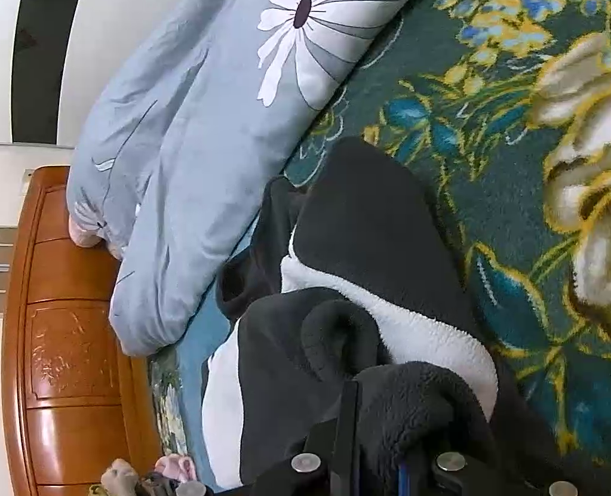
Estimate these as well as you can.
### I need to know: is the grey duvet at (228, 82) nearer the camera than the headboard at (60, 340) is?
yes

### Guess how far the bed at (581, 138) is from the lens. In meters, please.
0.119

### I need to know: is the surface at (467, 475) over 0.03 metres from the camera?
yes

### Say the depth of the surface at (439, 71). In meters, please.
0.196

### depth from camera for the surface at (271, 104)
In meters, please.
0.318

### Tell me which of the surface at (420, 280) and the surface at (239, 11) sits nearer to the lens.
surface at (420, 280)

